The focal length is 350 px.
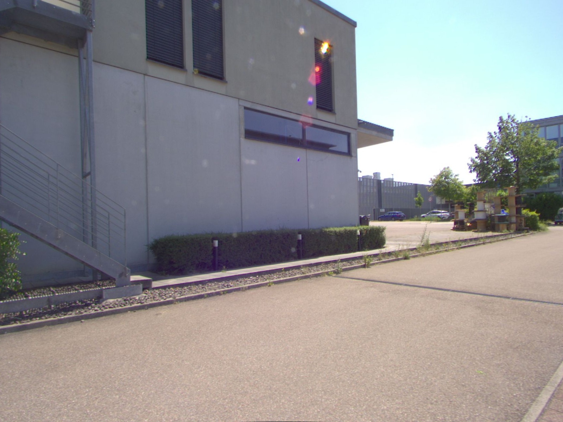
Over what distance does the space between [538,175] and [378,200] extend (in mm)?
45487

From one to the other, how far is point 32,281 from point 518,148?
37235mm

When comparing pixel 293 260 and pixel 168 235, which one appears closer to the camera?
pixel 168 235

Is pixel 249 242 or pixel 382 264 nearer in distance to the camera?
pixel 249 242

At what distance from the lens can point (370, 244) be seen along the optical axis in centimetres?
1298

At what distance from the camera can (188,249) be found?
8.08 meters

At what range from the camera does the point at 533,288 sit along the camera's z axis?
21.4ft

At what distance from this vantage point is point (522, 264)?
9727 mm

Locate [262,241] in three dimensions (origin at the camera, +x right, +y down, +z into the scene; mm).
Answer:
(-526, 823, 9527)

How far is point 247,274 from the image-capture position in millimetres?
7947

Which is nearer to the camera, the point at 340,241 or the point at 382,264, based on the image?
the point at 382,264

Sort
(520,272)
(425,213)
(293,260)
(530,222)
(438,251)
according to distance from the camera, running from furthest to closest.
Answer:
1. (425,213)
2. (530,222)
3. (438,251)
4. (293,260)
5. (520,272)

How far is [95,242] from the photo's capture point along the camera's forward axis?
23.0ft

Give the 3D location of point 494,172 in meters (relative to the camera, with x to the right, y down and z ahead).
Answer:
(22.56, -3.92, 36.59)

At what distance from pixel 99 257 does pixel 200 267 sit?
2856 millimetres

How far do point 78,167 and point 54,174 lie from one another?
151 cm

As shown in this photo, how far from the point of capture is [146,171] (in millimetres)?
8751

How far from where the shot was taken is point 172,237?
788 centimetres

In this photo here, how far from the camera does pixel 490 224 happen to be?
25690 mm

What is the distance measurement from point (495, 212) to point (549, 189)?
874 inches

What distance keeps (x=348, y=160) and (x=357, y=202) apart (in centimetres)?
171

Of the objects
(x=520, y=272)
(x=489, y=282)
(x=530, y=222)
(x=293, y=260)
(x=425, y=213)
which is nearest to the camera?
(x=489, y=282)

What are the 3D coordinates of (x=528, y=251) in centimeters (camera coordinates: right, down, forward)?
(921, 146, 1282)
